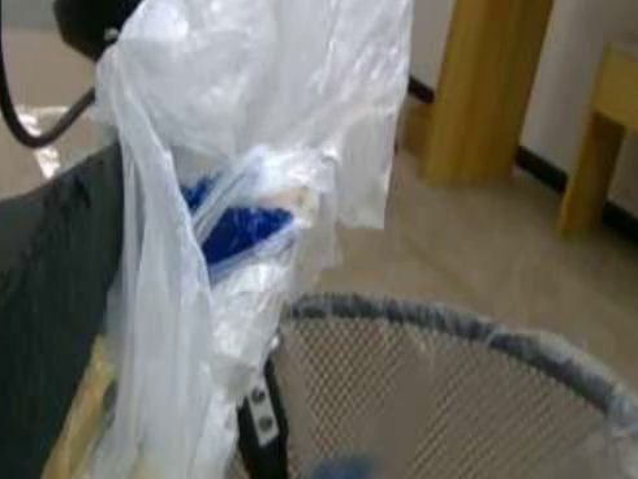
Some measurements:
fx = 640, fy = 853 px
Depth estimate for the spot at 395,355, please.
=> Maybe 26.8 cm.
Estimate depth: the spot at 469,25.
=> The camera is 152.4 cm from the spot at 469,25.
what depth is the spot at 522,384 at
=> Maybe 23.3 cm.
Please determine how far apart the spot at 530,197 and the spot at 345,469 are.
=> Somewhere around 153.3 cm.
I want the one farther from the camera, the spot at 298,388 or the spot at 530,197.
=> The spot at 530,197 sits farther back.
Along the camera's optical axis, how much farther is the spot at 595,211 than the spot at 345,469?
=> I'd say 131.8 cm.
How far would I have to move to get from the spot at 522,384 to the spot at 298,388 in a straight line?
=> About 9.9 cm.
